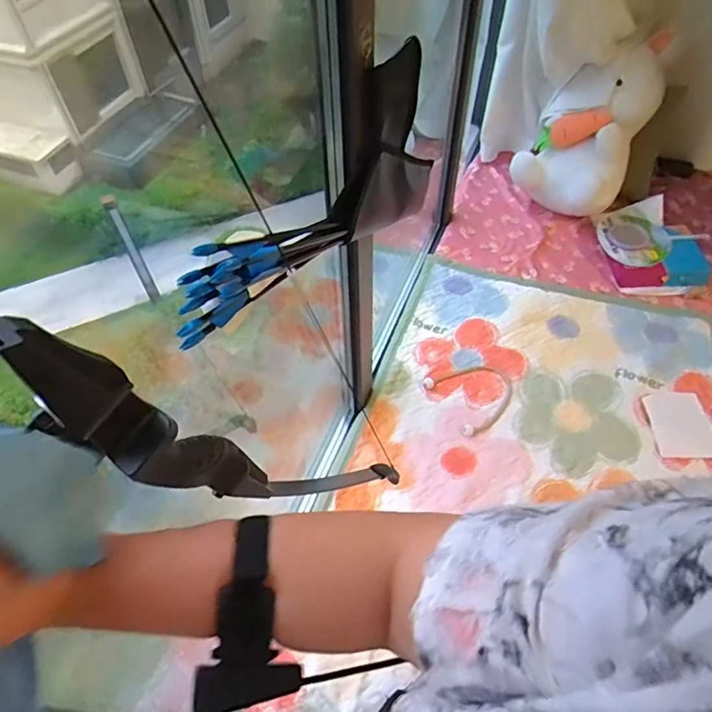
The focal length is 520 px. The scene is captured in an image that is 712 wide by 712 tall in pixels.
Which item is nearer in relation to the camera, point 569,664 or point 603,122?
point 569,664

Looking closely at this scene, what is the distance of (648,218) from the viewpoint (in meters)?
1.618

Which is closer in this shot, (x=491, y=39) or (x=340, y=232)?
(x=340, y=232)

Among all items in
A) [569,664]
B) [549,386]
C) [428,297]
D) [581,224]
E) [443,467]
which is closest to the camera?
[569,664]

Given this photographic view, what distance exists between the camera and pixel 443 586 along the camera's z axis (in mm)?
276

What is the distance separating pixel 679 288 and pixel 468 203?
681 millimetres

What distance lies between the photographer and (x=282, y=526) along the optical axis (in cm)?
35.8

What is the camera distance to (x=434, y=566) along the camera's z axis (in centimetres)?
29.4

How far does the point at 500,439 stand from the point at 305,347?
0.541 m

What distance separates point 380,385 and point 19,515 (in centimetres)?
101.7

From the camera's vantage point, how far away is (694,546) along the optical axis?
0.596 feet

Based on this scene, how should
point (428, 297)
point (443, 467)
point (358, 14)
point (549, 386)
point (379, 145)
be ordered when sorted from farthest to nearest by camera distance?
point (428, 297), point (549, 386), point (443, 467), point (379, 145), point (358, 14)

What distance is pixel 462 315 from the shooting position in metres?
1.426

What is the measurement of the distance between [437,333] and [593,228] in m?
0.676

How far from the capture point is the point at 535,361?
4.375 ft

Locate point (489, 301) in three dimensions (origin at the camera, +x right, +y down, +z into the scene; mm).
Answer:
(380, -156, 1466)

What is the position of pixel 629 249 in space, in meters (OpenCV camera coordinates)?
(0.834, -0.323, 1.571)

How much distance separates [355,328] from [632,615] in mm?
836

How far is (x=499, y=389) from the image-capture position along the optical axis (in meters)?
1.286

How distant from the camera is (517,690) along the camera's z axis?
0.733 feet

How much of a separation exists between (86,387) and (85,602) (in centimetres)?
13.5

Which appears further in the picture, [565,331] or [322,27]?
[565,331]

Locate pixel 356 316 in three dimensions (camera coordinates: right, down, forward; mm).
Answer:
(2, -75, 977)
